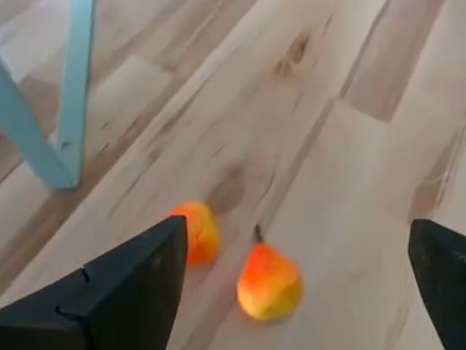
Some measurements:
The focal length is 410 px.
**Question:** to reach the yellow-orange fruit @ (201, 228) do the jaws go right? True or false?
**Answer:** false

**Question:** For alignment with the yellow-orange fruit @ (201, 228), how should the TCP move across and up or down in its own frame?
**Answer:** In the gripper's frame, pointing the fingers straight at the yellow-orange fruit @ (201, 228) calls for a shift of 1.5 inches left and 1.5 inches down.

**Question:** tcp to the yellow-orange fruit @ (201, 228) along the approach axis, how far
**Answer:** The gripper's remaining advance to be level with the yellow-orange fruit @ (201, 228) is 3.1 inches.

